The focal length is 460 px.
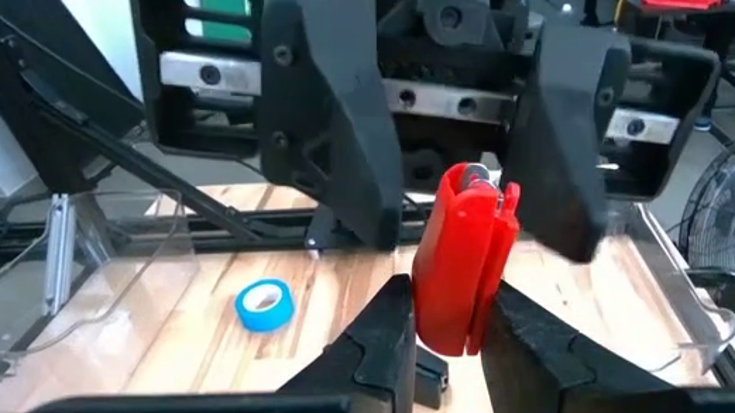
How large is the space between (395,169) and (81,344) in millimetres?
510

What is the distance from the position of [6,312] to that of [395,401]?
0.698m

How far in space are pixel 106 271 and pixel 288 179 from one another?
620 mm

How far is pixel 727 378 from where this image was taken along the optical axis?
37.7 centimetres

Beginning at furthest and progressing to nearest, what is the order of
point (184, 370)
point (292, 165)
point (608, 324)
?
point (184, 370) > point (608, 324) > point (292, 165)

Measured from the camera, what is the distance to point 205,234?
26.72 inches

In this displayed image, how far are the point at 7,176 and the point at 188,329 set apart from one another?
2857 mm

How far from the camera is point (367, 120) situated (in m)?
0.097

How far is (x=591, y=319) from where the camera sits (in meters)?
0.468

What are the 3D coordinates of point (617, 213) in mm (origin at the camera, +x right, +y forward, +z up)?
(331, 575, -9)

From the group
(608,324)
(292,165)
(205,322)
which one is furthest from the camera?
(205,322)

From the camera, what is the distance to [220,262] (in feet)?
2.100

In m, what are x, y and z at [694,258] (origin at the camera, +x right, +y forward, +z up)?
(1.049, 1.363, -0.167)

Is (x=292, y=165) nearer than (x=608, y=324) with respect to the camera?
Yes

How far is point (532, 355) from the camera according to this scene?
67 millimetres

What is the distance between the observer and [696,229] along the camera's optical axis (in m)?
1.344

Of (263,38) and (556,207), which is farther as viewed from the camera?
(263,38)

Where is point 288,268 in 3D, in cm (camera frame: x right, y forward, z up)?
(-10.2, 61.2, -8.2)

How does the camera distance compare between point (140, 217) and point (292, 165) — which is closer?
point (292, 165)

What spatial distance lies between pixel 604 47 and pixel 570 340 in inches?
3.86

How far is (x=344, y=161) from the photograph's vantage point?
0.319 feet

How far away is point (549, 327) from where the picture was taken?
7.4 centimetres

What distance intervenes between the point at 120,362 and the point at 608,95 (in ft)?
1.794
